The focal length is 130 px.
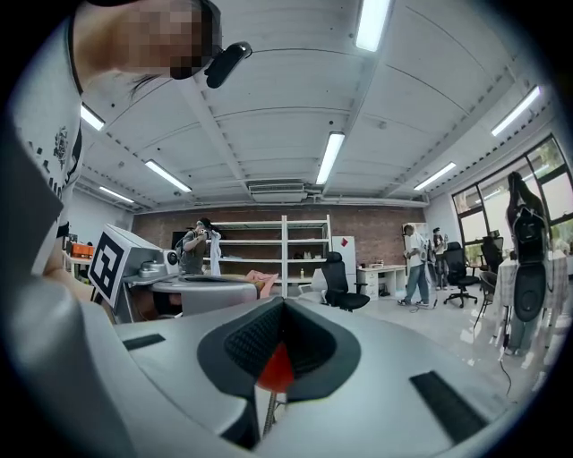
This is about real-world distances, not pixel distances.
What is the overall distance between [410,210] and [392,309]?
302.8 centimetres

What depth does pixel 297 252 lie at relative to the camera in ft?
9.269

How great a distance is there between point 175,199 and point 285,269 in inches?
142.73

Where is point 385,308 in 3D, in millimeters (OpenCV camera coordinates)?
(1710, 1413, 1865)

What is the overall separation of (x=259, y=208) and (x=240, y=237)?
33.21 inches

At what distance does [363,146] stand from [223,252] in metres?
3.579

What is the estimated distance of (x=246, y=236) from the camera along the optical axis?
124.06 inches

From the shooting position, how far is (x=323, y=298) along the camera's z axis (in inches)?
70.52

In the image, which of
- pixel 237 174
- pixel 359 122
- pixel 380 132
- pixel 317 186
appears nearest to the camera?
pixel 359 122

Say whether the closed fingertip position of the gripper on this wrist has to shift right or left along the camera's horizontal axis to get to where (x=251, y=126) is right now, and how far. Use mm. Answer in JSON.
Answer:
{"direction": "left", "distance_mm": 472}

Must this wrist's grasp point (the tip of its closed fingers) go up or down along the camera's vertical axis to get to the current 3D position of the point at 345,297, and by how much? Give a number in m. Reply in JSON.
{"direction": "down", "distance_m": 0.897}

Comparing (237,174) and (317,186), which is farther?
(317,186)

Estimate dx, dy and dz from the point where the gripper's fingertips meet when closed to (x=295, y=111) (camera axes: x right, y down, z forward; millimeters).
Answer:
(93, -1439, 1214)

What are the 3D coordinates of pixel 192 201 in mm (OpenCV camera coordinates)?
(-2696, -733, 3326)

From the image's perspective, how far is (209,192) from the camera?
3.116 metres

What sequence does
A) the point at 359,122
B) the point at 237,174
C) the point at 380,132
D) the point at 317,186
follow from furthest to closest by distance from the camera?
the point at 317,186, the point at 237,174, the point at 380,132, the point at 359,122

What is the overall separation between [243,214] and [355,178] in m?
2.803

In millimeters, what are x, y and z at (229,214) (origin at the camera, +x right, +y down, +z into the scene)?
(-1504, -348, 3341)

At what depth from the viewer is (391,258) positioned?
295.2cm

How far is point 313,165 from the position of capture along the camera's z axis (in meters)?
2.358

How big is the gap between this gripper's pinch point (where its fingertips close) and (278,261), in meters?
2.510

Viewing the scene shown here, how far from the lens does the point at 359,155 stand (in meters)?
2.023

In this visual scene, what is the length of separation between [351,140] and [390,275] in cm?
284.9

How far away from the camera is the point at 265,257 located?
300.4cm

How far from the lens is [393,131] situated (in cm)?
141.3

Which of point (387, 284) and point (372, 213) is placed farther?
point (372, 213)

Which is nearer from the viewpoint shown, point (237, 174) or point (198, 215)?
point (237, 174)
